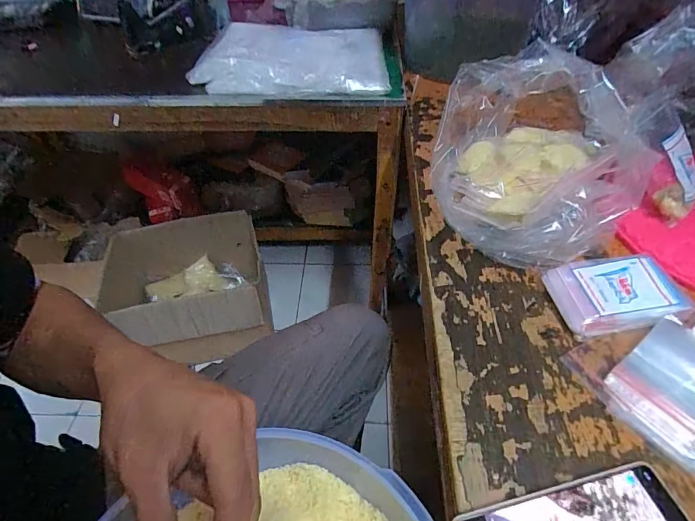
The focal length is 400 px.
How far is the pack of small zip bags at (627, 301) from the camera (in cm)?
41.8
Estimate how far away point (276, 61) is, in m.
0.78
